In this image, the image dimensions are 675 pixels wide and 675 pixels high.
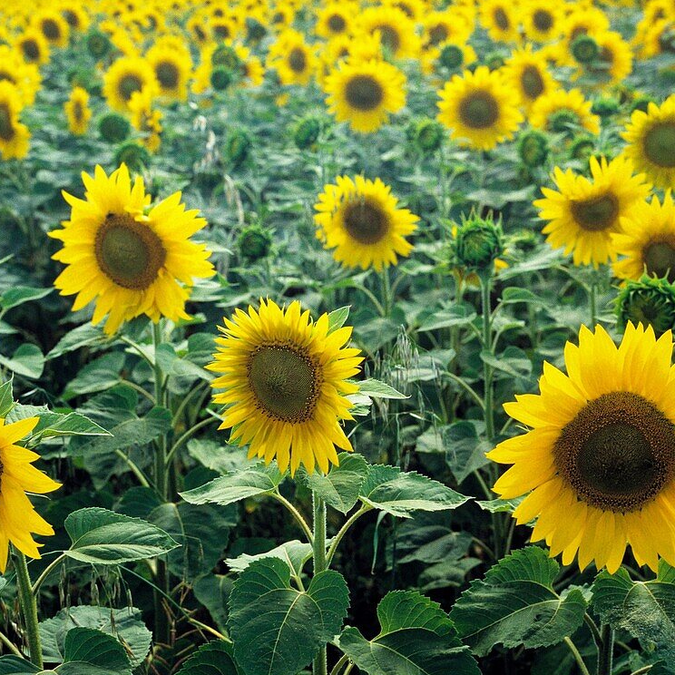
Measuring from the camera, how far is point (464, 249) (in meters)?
2.66

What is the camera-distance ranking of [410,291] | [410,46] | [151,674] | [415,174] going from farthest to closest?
[410,46] → [415,174] → [410,291] → [151,674]

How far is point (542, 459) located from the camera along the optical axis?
1.61 meters

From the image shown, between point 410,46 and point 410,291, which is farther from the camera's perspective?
point 410,46

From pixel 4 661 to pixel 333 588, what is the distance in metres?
0.60

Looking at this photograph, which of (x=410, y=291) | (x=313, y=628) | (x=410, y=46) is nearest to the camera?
(x=313, y=628)

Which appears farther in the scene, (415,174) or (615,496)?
(415,174)

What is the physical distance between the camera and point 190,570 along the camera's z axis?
2142 mm

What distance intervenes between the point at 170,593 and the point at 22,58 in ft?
22.7

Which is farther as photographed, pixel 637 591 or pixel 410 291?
pixel 410 291

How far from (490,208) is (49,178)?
8.36ft

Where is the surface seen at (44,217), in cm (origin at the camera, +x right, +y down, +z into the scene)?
(-170, -70, 524)

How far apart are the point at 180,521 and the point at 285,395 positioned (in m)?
0.64

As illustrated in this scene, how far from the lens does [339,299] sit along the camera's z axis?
4246mm

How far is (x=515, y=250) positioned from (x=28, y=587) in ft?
8.28

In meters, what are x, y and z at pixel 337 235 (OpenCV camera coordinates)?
(0.00, -0.38, 3.35)

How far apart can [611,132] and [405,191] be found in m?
1.28

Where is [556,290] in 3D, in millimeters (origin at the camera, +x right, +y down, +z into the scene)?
(940, -199, 3938)

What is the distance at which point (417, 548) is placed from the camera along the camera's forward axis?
2.55 metres

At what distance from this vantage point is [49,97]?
25.5 ft

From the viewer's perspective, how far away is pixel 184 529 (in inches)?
86.1

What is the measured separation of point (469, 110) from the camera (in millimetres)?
4724

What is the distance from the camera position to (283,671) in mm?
1461
